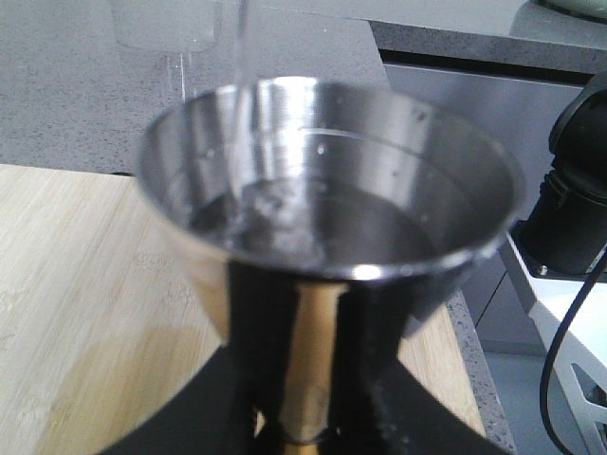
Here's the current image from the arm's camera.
Query: Find the jigger. Give the pixel, then the depth in inches.
Result: (327, 223), 4.7 in
